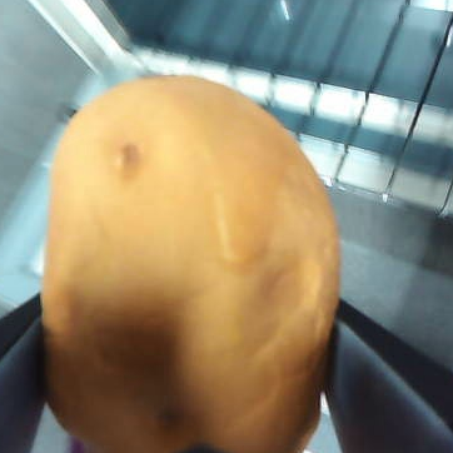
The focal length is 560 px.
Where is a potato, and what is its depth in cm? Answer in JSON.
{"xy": [190, 283], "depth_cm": 8.8}
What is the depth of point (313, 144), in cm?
30.1
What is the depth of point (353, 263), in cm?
30.9
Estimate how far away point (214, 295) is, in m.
0.088
